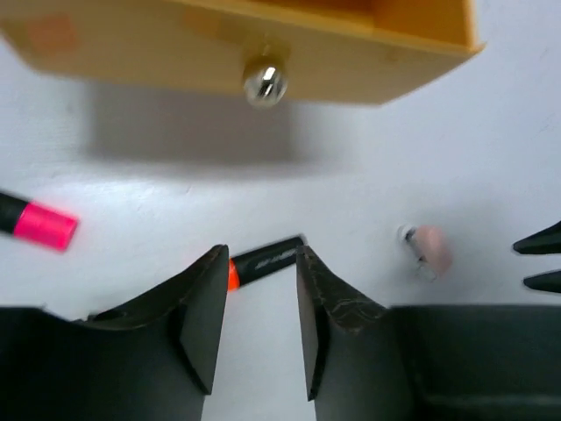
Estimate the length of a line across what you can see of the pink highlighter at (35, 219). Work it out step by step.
Real size ≈ 2.7 cm
Endpoints: (28, 241), (40, 204)
Size in the image = √((40 - 28)² + (241 - 204)²) = 39 px
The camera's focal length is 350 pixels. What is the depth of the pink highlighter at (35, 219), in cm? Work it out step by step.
Distance from the camera = focal length · real size / size in the image = 350 · 2.7 / 39 = 24.2 cm
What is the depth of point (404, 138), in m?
0.384
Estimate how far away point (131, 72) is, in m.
0.170
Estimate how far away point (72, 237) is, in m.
0.255
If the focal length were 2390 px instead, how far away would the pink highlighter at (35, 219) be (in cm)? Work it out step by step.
Distance from the camera = focal length · real size / size in the image = 2390 · 2.7 / 39 = 165.5 cm
